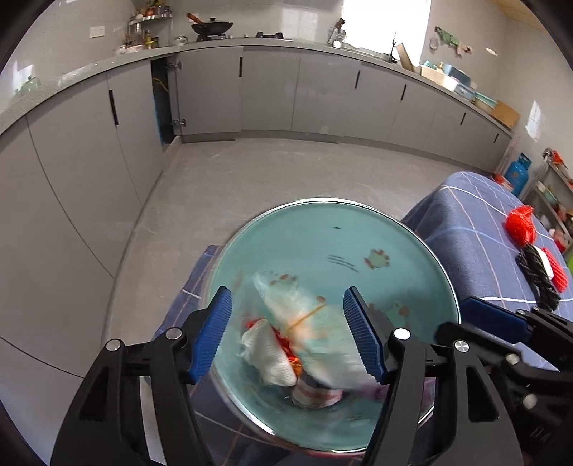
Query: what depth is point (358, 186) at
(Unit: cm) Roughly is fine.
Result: 132
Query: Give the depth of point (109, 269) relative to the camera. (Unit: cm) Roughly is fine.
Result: 61
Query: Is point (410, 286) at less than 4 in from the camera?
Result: No
